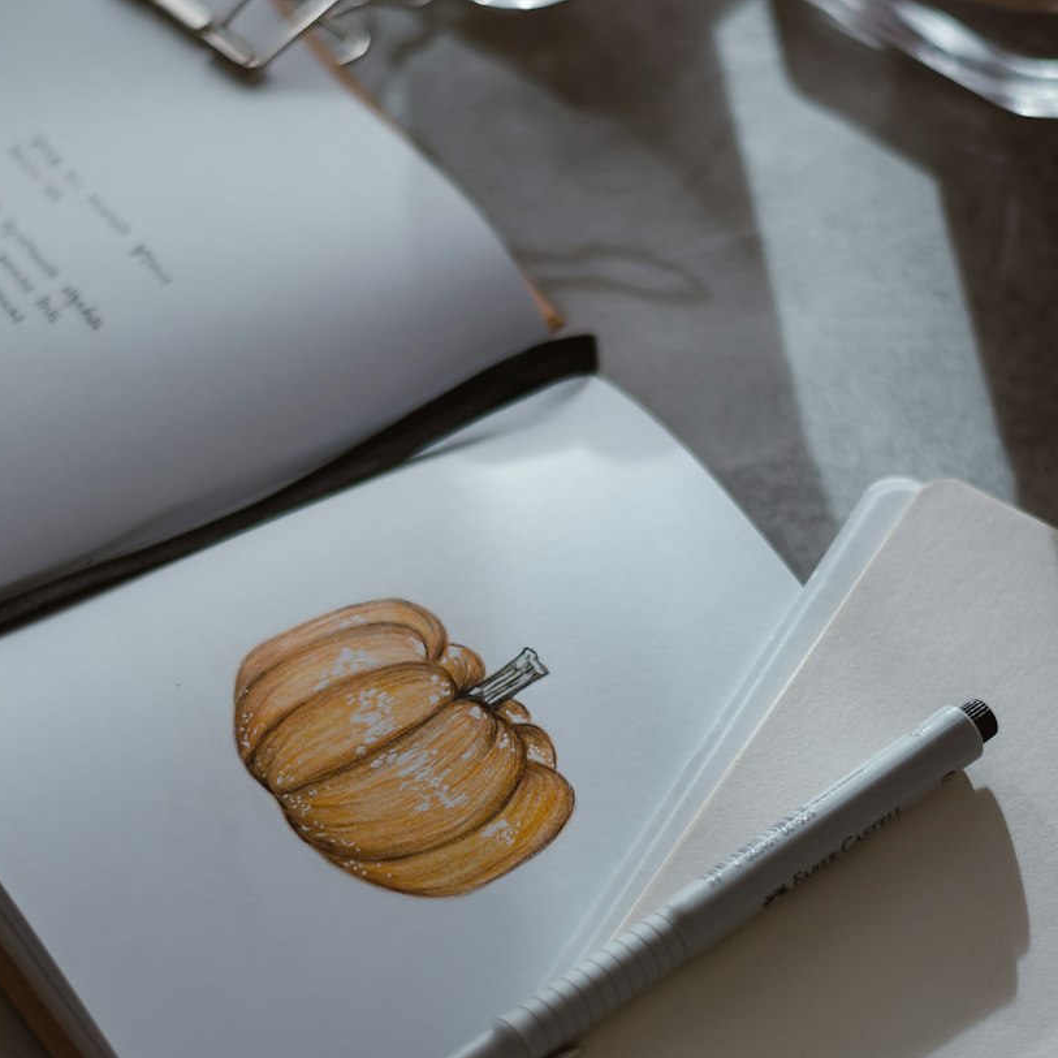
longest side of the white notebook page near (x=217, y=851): 14 centimeters
